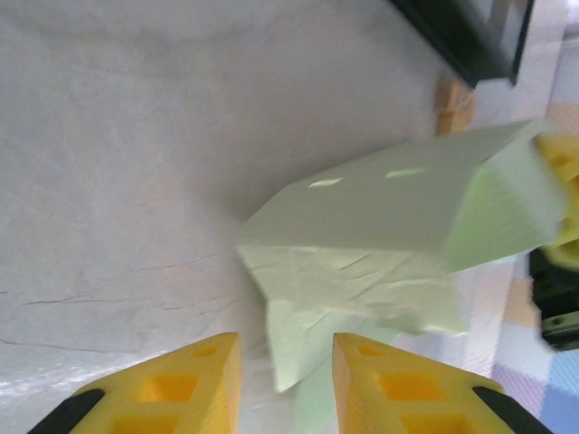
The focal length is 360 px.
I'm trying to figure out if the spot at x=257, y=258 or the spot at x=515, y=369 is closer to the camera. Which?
spot at x=257, y=258
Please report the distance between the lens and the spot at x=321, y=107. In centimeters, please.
23.6
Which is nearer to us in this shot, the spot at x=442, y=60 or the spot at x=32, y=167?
spot at x=32, y=167
